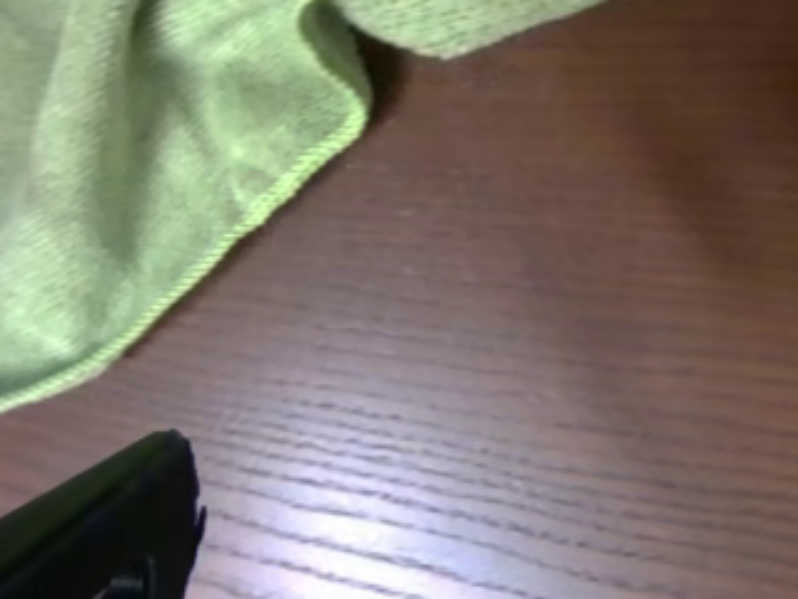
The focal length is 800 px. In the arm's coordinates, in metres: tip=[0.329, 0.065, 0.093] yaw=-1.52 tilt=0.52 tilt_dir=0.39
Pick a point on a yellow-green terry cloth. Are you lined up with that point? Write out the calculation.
Yellow-green terry cloth: at (8, 11)
Going straight down, the gripper lands at: (594, 380)
Error right in the picture ~ -0.168 m
Error up in the picture ~ 0.101 m
Picture right, in the arm's axes = (cos(yaw), sin(yaw)) = (cos(-1.52), sin(-1.52)) = (0.051, -0.999)
Picture up, in the arm's axes = (-sin(yaw), cos(yaw)) = (0.999, 0.051)
Move = error right * picture right + error up * picture up = -0.168 * (0.051, -0.999) + 0.101 * (0.999, 0.051) = (0.092, 0.173) m
Goal = tip + move = (0.329, 0.065) + (0.092, 0.173) = (0.421, 0.238) m
Distance to move = sqrt(0.092**2 + 0.173**2) = 0.196 m
Lined up (within 0.02 m)? 0.196 >= 0.02, so no
